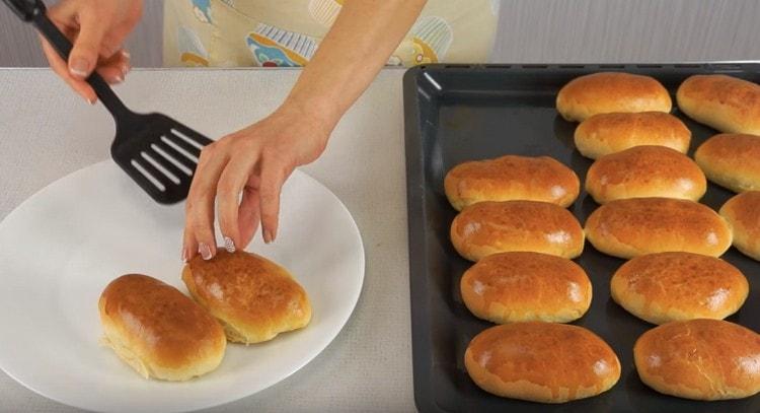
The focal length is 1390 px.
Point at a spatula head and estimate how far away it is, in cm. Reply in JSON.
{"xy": [158, 154], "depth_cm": 120.1}
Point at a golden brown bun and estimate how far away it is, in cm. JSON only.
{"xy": [541, 362], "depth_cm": 102.0}
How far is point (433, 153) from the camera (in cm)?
127.5
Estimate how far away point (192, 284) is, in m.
1.090
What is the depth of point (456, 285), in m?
1.130
